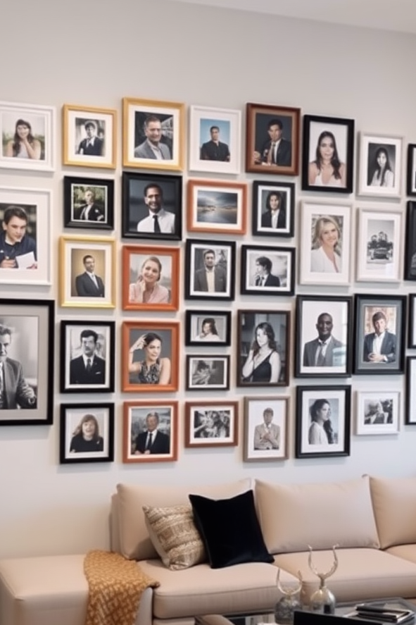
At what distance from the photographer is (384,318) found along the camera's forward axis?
6.03 m

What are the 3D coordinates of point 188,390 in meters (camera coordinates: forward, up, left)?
(5.58, -0.44, 0.11)

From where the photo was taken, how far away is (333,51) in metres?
5.93

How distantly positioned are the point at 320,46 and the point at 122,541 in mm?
3035

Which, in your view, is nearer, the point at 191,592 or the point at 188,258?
the point at 191,592

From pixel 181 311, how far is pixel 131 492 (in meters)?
1.06

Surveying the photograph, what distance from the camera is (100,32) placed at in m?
5.43

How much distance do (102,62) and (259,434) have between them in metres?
2.23

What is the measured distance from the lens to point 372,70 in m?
6.02

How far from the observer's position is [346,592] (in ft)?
15.8

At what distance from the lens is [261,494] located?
537cm

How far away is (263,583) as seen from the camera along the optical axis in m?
4.73

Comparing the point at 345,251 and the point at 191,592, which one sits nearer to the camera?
the point at 191,592

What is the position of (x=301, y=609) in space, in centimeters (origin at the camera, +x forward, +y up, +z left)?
(394, -118, -37)

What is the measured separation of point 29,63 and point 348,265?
83.7 inches

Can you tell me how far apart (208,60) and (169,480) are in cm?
235

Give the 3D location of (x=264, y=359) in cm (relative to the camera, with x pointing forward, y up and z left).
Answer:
(574, -27, -32)

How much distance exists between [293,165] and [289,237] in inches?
16.2

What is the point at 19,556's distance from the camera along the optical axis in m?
5.20

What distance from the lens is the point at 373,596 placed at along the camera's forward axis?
4.85 m
